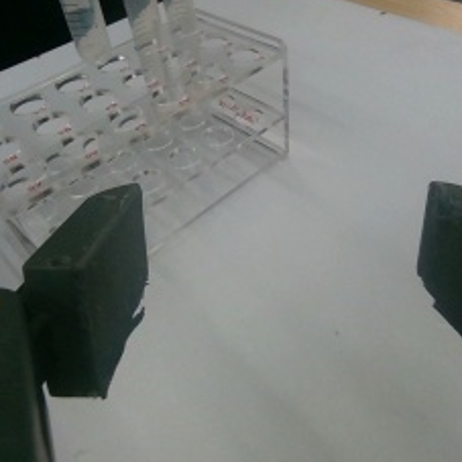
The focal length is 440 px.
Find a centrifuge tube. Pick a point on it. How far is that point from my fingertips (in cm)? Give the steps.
Where the fingertips would meet: pixel (287, 243), depth ~ 11.2 cm
Centrifuge tube: pixel (88, 15), depth ~ 19.3 cm
Forward = object depth - fingertip depth = 19.3 - 11.2 = 8.1 cm
Right of the fingertips ~ -8.0 cm
Down from the fingertips ~ -9.5 cm
Distance = sqrt(forward**2 + right**2 + down**2) = sqrt(8.1**2 + (-8.0)**2 + (-9.5)**2) = 14.8 cm
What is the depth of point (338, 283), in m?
0.209
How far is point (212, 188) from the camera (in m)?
0.257
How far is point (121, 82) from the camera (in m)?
0.219
